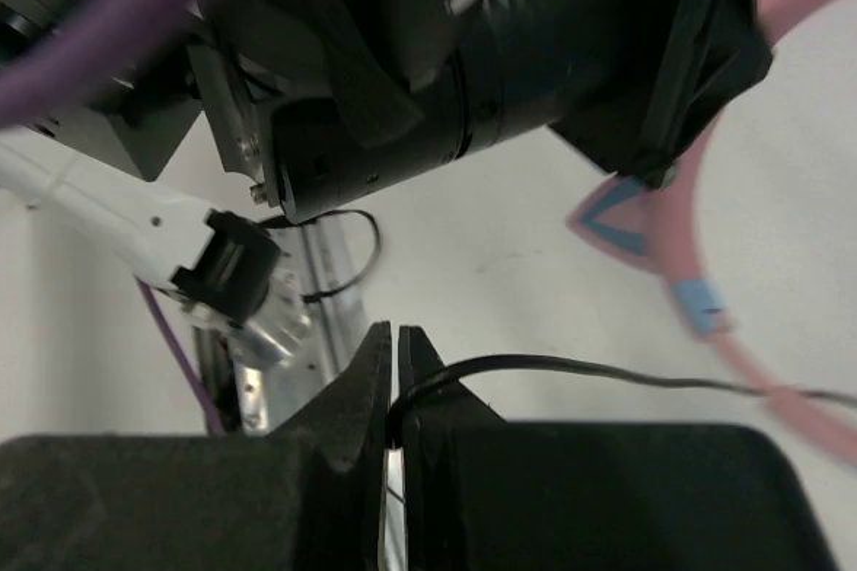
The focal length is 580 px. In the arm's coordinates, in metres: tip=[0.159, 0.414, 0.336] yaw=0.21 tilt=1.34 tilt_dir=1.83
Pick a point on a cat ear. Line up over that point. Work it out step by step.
Cat ear: at (609, 219)
Going straight down, the gripper lands at: (486, 473)
Error right in the image ≈ 0.077 m
Error up in the image ≈ 0.073 m
Image right, in the arm's axes = (cos(yaw), sin(yaw)) = (cos(0.21), sin(0.21)) = (0.978, 0.208)
Image up, in the arm's axes = (-sin(yaw), cos(yaw)) = (-0.208, 0.978)
Move = error right × image right + error up × image up = 0.077 × (0.978, 0.208) + 0.073 × (-0.208, 0.978) = (0.060, 0.087) m
Goal = tip + move = (0.159, 0.414) + (0.060, 0.087) = (0.219, 0.501) m
Length of the move = √(0.060² + 0.087²) = 0.106 m
Lined up already (within 0.02 m)? 0.106 ≥ 0.02, so no
